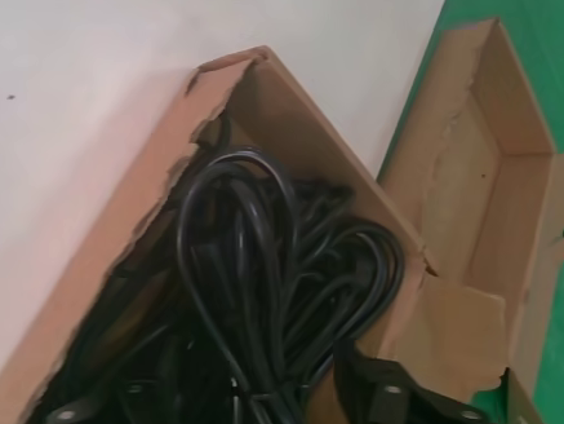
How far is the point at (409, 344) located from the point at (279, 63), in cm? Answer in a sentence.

In the real scene, the point at (409, 344) and the point at (279, 63) are separated by 22.8 cm, point to point.

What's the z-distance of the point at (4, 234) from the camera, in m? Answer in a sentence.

The point at (4, 234) appears at a camera distance of 0.195 m.

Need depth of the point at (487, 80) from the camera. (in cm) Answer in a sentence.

The distance between the lens and the point at (487, 80) is 49.4 cm.

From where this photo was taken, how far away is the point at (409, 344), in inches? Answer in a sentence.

The depth of the point at (409, 344) is 14.4 in.

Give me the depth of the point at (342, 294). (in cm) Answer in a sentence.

Relative to the camera, the point at (342, 294) sits at a depth of 28.4 cm.

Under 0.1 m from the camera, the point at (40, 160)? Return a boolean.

False

